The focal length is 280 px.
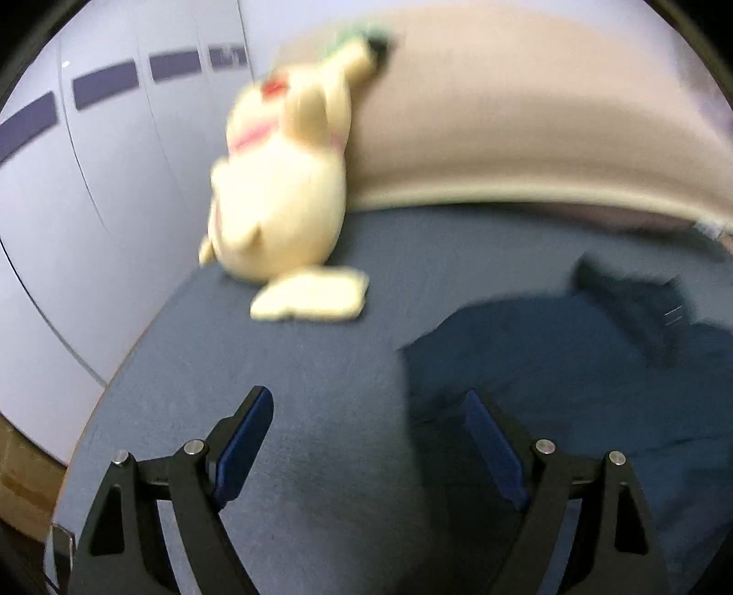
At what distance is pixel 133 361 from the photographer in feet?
0.901

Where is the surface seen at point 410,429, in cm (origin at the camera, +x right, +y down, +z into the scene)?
(3.2, 8.1, 18.6)

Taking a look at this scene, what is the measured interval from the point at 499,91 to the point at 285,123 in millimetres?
313

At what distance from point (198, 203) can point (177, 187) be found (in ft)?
0.481

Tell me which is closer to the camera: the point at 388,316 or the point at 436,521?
the point at 436,521

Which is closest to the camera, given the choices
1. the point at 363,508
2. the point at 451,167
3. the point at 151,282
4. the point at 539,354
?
the point at 363,508

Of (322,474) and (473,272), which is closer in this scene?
(322,474)

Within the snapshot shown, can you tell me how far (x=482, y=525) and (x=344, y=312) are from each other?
21.5cm

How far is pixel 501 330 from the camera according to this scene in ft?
0.680

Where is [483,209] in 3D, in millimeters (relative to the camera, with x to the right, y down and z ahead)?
(201, -181, 424)

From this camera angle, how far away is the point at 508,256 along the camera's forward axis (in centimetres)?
32.0

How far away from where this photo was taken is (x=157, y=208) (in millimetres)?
820

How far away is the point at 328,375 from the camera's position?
0.754 feet

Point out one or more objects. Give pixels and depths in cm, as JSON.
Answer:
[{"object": "yellow plush toy", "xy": [280, 220], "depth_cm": 27.2}, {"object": "beige headboard", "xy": [527, 137], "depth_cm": 30.3}]

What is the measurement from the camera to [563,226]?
0.369 metres

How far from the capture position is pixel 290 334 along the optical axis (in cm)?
27.1

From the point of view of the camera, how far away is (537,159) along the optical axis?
1.043 ft

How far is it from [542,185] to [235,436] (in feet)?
1.577
